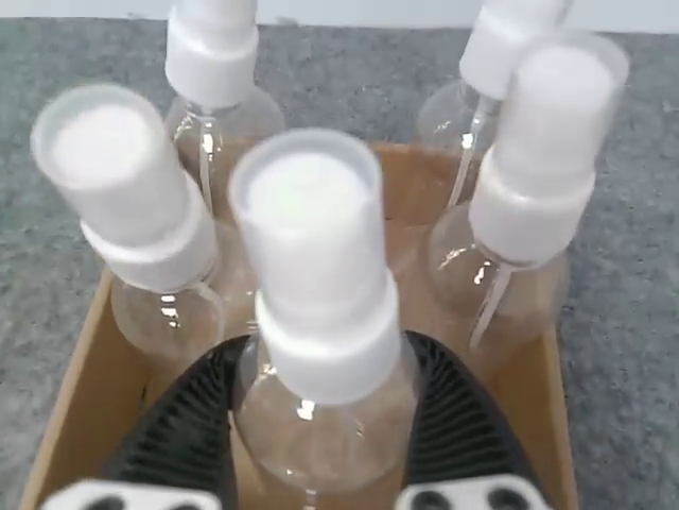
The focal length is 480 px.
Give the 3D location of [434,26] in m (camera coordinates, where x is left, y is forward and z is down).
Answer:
(-0.061, 0.344, -0.164)

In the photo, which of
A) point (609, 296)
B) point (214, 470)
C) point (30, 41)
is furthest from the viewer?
point (30, 41)

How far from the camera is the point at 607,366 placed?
22.1cm

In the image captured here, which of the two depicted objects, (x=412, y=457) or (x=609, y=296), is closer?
(x=412, y=457)

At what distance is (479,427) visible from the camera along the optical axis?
93mm

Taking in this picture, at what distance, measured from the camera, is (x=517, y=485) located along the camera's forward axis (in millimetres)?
77

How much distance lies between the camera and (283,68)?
13.03 inches

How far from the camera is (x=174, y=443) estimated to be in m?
0.088

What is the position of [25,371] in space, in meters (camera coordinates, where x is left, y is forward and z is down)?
(0.150, 0.223, 0.054)

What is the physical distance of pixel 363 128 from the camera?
30.2cm

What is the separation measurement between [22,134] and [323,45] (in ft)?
0.664

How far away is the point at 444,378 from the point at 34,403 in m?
0.200

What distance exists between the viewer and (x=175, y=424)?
92 millimetres

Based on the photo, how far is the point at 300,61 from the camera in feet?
1.090

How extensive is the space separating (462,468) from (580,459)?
0.490 ft

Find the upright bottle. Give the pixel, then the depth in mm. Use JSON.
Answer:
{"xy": [319, 436], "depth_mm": 98}

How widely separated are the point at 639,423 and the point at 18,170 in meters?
0.351

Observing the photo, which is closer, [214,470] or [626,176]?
[214,470]
